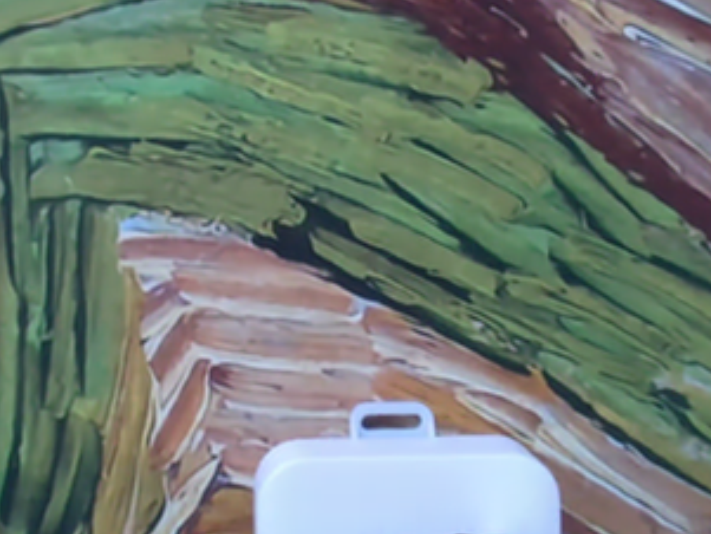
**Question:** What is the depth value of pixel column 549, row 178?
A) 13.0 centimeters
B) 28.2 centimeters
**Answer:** B

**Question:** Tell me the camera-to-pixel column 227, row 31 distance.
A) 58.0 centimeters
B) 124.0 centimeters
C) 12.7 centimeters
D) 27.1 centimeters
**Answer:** D

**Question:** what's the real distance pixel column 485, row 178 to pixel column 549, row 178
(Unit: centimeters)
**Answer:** 1.7 centimeters

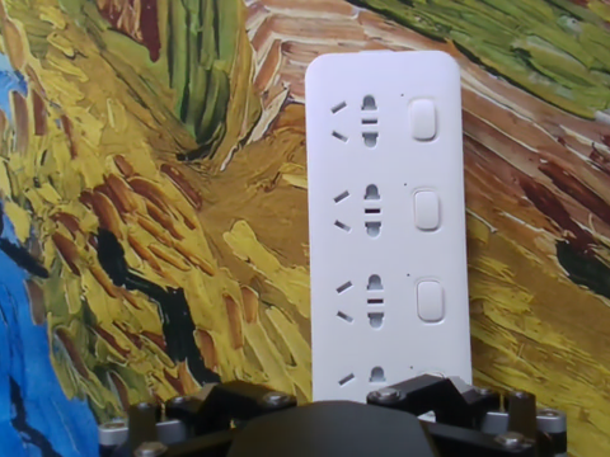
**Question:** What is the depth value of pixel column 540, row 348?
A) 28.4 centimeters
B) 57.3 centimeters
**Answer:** A

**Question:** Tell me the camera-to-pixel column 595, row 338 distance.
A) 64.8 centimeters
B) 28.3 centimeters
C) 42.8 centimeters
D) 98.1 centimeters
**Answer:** B

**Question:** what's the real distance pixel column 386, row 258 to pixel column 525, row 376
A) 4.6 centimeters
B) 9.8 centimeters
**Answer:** B

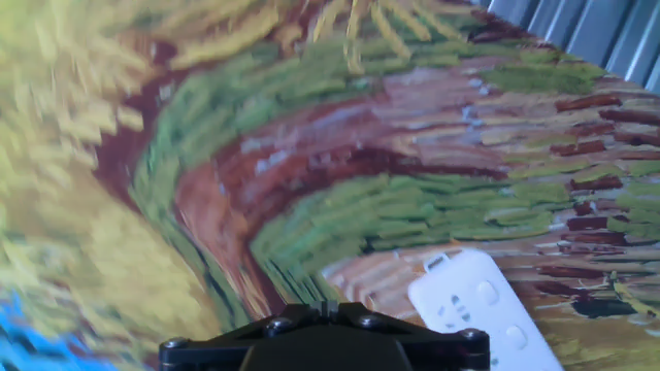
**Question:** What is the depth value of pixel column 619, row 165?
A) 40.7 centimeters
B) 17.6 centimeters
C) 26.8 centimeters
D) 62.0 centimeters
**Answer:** A

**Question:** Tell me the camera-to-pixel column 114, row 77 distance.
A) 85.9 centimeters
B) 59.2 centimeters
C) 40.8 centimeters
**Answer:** C

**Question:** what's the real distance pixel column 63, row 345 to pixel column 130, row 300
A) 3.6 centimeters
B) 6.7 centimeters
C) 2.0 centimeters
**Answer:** B

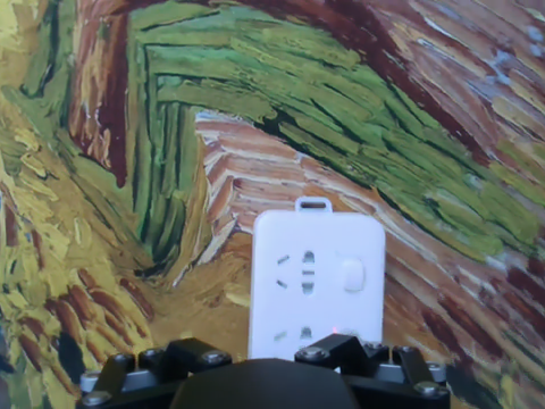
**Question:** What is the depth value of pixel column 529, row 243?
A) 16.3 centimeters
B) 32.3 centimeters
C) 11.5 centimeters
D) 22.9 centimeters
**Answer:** B

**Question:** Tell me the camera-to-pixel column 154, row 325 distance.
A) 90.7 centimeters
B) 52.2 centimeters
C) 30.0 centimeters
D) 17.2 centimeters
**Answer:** C

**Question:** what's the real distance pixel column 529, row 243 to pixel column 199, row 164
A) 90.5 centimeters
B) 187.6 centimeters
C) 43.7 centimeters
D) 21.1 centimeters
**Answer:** D

